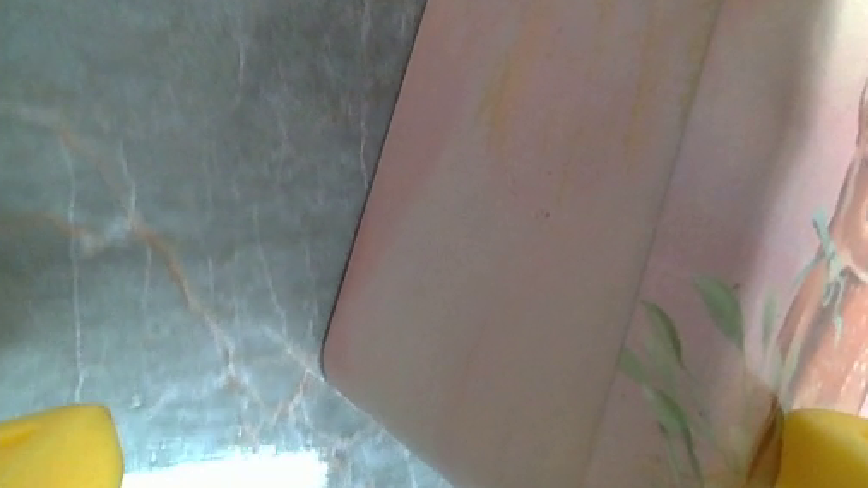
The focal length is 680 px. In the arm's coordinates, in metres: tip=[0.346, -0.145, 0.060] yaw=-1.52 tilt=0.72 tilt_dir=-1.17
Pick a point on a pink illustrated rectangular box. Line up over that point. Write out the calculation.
Pink illustrated rectangular box: pixel (648, 228)
Going straight down, the gripper lands at: (272, 317)
Gap right in the picture ≈ 0.021 m
Gap up in the picture ≈ 0.030 m
Picture right, in the arm's axes = (cos(yaw), sin(yaw)) = (cos(-1.52), sin(-1.52)) = (0.051, -0.999)
Picture up, in the arm's axes = (-sin(yaw), cos(yaw)) = (0.999, 0.051)
Move = gap right × picture right + gap up × picture up = 0.021 × (0.051, -0.999) + 0.030 × (0.999, 0.051) = (0.031, -0.019) m
New position = tip + move = (0.346, -0.145) + (0.031, -0.019) = (0.377, -0.164) m
Length of the move = √(0.031² + (-0.019)²) = 0.036 m
Already lined up (within 0.02 m)? 0.036 ≥ 0.02, so no
